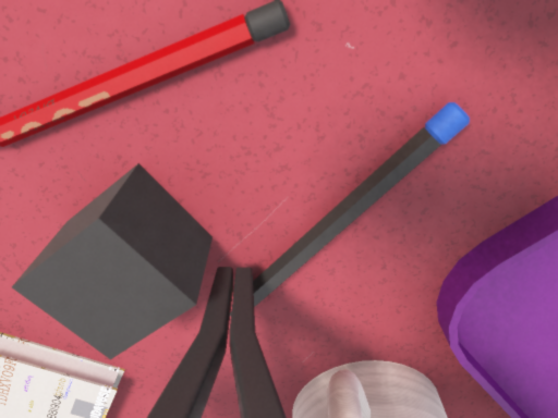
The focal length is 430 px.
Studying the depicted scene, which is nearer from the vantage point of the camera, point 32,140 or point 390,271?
point 32,140

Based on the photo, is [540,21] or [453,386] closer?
[540,21]

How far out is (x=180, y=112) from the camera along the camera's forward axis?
127 mm

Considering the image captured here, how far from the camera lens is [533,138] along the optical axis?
0.132 m

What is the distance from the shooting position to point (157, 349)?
0.175 metres

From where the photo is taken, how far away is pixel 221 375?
0.182 m

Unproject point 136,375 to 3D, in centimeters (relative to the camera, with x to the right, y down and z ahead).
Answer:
(-6.1, 7.1, 18.2)

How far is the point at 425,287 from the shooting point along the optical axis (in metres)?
0.160

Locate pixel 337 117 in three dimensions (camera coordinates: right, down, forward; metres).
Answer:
(0.018, -0.028, 0.128)

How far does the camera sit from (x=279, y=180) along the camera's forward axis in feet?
0.454

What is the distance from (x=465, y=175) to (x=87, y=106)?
0.383ft

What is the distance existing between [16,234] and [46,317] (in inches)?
1.50

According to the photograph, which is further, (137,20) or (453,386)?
(453,386)

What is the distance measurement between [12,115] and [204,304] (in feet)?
0.293

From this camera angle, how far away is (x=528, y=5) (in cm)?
11.4

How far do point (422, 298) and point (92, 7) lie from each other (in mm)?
145

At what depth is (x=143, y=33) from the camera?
0.383 feet
